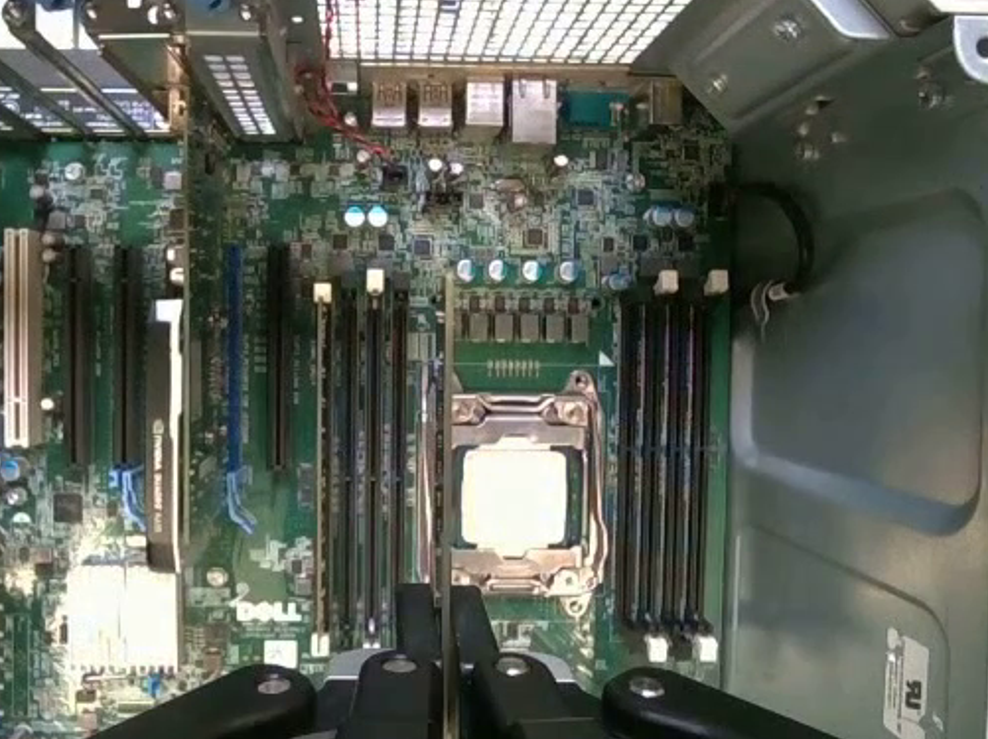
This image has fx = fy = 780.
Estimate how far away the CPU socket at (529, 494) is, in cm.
32.1
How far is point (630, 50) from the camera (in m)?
0.267
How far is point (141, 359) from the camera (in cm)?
31.4
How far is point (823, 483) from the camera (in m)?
0.261
